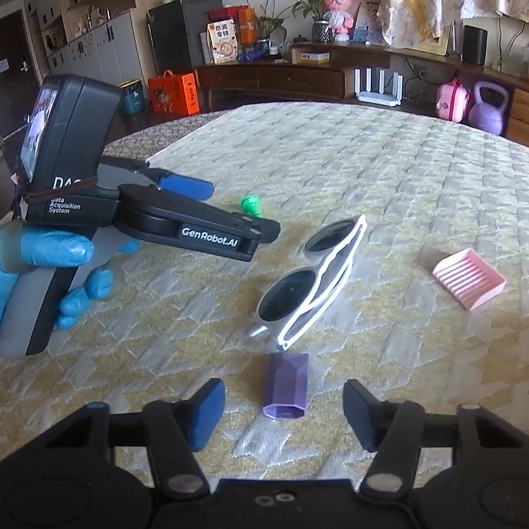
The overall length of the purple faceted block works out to 36 mm.
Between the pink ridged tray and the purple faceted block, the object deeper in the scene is the pink ridged tray.
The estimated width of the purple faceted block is 22 mm.
